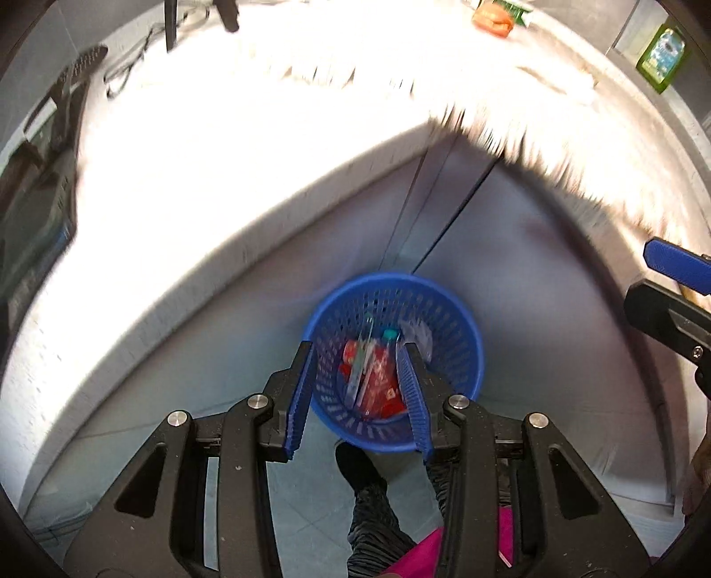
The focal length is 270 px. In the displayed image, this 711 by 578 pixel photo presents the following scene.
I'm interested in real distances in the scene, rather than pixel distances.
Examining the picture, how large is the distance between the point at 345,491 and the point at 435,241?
853 millimetres

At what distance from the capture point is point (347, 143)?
0.119m

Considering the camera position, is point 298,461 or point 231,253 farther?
point 298,461

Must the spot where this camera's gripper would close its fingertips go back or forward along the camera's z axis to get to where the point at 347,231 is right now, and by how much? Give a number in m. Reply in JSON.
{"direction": "forward", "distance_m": 0.112}

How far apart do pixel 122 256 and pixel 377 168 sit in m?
0.141

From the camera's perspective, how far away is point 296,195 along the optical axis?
11.1 centimetres

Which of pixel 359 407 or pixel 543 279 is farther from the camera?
pixel 359 407

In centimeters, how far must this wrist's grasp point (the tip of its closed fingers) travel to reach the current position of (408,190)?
19.6

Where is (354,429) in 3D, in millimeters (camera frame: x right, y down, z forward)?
(-3, 209, 350)

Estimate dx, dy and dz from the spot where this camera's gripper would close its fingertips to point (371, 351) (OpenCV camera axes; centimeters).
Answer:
(2.8, 10.3, 40.5)

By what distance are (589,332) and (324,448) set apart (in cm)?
82.7

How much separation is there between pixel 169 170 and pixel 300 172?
7.4cm

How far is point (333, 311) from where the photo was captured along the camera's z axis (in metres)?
0.399

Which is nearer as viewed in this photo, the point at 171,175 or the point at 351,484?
the point at 171,175

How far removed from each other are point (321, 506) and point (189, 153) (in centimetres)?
103.0

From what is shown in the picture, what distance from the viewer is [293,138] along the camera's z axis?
0.118m

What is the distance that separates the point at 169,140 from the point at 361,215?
168mm

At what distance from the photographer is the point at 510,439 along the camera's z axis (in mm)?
63

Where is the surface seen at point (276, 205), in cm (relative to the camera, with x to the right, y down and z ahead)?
(-3.4, -3.2, 10.8)

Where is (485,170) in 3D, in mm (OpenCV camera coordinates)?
(124, -108, 230)

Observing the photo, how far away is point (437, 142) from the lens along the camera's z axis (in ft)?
0.528

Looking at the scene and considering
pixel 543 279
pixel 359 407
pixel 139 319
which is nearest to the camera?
pixel 139 319

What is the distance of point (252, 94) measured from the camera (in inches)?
5.06

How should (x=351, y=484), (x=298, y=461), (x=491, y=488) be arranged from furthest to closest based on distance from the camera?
1. (x=298, y=461)
2. (x=351, y=484)
3. (x=491, y=488)

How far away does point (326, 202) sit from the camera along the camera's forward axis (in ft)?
0.439

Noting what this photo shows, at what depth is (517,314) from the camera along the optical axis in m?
0.320

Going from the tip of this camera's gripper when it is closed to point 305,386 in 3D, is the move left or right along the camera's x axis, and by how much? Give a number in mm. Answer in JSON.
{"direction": "left", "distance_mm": 19}
